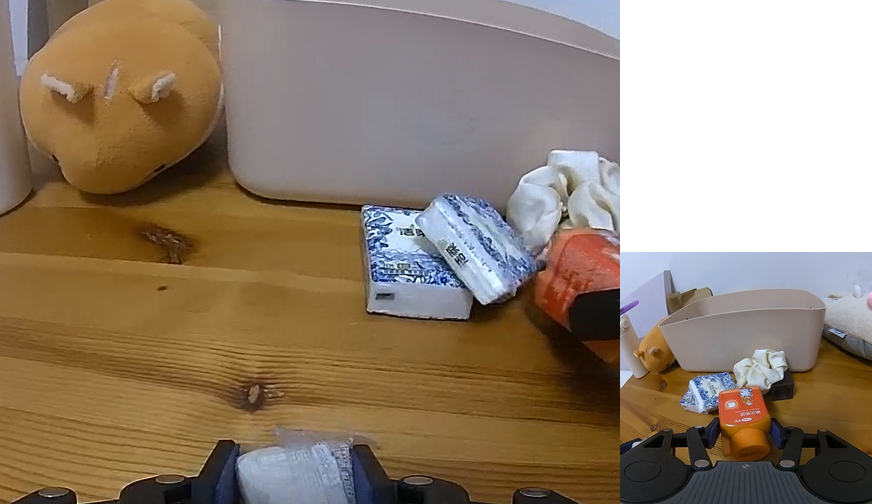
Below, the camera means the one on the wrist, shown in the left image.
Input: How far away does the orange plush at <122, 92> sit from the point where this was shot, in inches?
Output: about 9.8 in
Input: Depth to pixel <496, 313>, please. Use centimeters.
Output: about 24.0 cm
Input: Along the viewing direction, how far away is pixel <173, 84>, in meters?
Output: about 0.246 m
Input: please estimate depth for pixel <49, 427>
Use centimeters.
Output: about 16.7 cm
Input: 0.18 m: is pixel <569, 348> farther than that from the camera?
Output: yep
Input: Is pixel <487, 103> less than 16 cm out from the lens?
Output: nope
